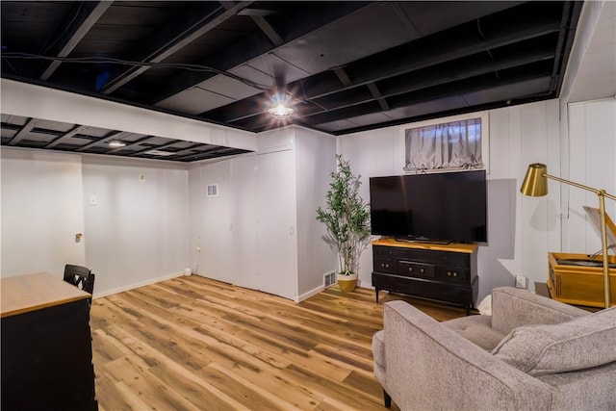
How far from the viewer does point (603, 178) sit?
7.98 ft

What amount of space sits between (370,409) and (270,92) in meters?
2.55

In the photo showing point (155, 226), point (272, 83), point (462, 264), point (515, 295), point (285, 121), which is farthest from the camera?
point (155, 226)

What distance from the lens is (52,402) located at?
5.42 ft

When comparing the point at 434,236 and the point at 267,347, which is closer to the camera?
the point at 267,347

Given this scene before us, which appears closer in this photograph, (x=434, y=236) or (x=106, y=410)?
(x=106, y=410)

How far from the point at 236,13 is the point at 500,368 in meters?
1.93

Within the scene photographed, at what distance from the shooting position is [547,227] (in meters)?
2.97

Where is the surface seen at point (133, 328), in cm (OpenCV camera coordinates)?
(-194, 137, 318)

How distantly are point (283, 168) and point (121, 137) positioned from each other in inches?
74.8

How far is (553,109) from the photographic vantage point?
2916mm

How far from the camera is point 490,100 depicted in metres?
3.04

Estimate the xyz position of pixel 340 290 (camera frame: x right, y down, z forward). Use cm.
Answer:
(48, 125, 421)

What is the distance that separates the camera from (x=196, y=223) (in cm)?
536

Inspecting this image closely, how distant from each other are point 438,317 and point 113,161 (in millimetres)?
5085

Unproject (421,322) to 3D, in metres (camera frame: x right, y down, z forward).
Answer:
(0.57, 0.59, 1.43)

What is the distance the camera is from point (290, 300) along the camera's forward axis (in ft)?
12.8

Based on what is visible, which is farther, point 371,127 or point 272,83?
point 371,127

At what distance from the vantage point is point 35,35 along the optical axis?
1.77 meters

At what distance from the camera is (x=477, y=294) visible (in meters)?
3.33

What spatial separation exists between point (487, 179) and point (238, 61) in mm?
2939

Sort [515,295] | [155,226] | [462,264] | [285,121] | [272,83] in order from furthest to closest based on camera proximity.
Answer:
[155,226] → [285,121] → [462,264] → [272,83] → [515,295]

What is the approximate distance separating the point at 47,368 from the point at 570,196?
4.18m
